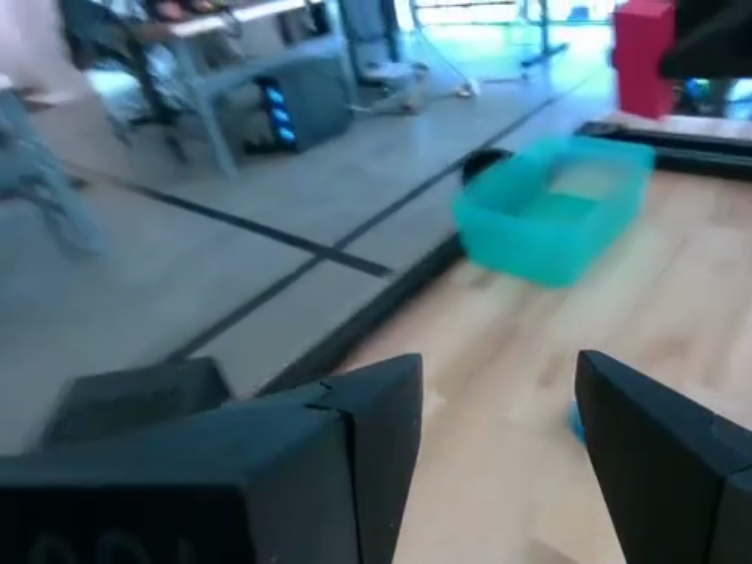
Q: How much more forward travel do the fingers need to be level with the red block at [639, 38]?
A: about 0.201 meters
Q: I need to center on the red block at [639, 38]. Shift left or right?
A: right
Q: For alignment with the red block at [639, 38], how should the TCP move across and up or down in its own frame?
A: 0.089 meters right / 0.089 meters up
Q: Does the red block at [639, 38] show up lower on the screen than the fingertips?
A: no
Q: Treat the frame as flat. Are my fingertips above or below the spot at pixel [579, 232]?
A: below
